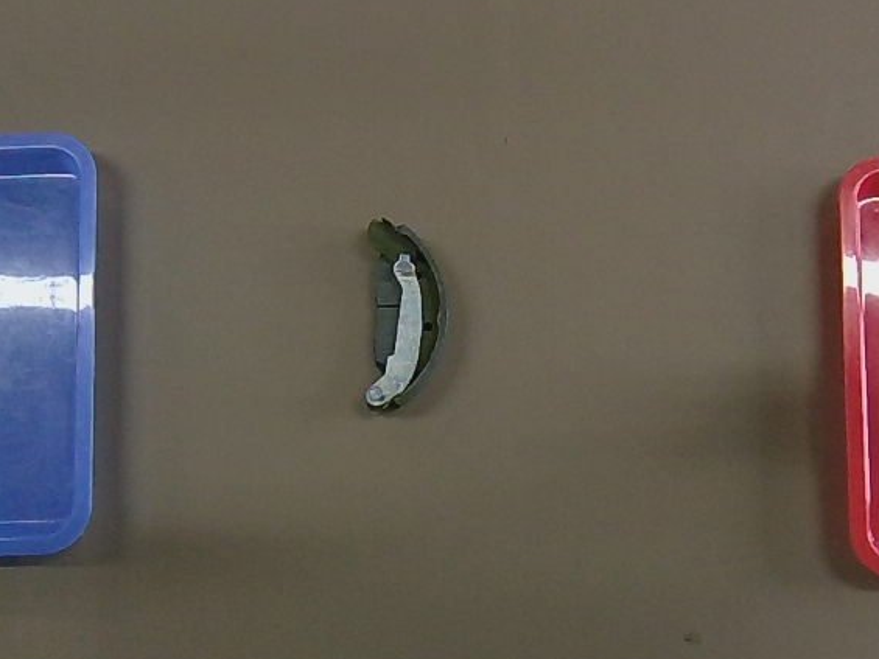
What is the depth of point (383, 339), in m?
0.853
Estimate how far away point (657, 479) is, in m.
0.848
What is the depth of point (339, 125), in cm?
88.5
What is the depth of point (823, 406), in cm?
84.9
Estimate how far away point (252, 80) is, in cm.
88.6
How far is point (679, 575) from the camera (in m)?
0.843
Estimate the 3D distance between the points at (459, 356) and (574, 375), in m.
0.094
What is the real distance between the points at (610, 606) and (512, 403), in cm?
17.8
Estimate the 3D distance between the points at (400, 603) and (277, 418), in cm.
17.7
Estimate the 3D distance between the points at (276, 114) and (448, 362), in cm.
25.4
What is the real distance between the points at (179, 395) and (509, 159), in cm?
33.0
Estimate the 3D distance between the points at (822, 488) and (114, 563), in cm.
56.4
